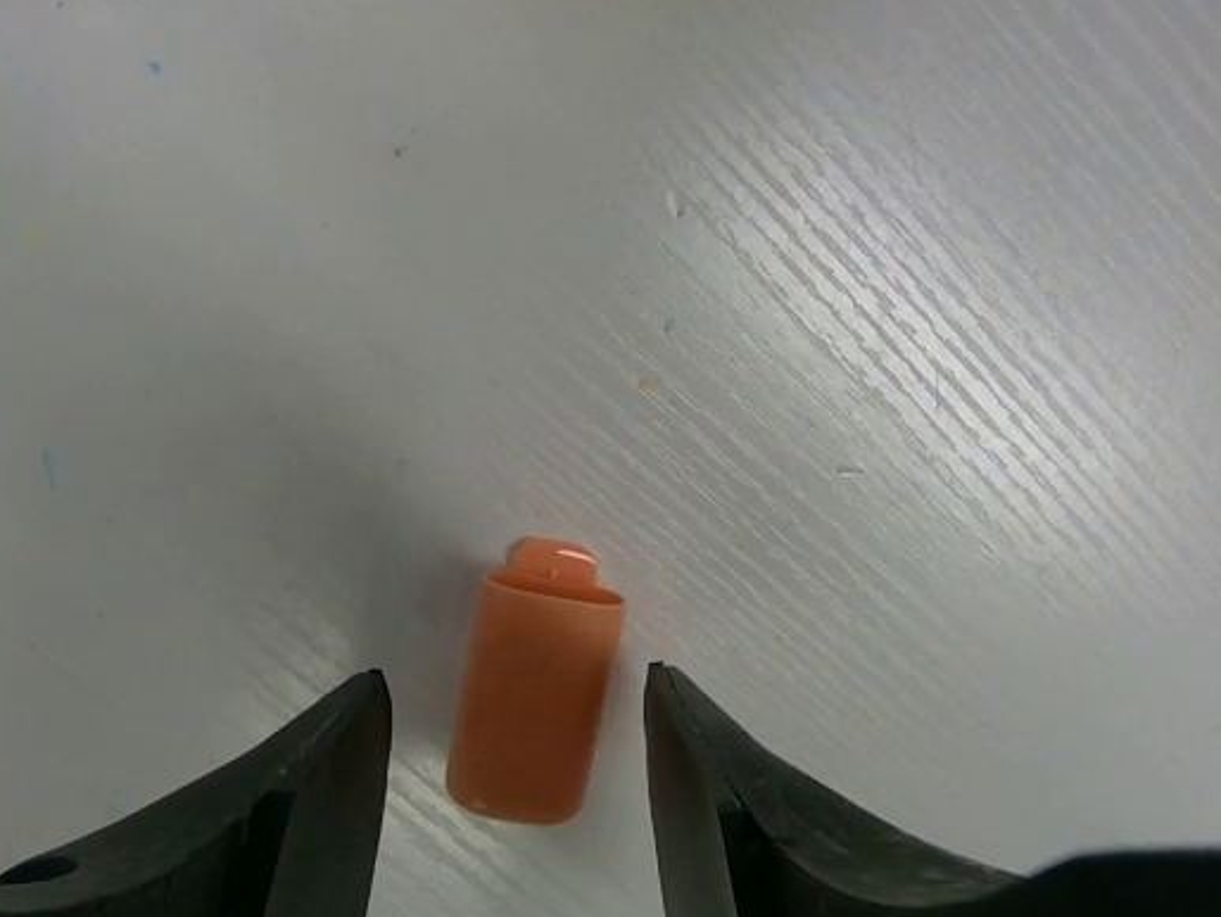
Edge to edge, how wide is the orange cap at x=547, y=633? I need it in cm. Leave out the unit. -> 2.2
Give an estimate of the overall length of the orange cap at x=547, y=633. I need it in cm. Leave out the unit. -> 4.7
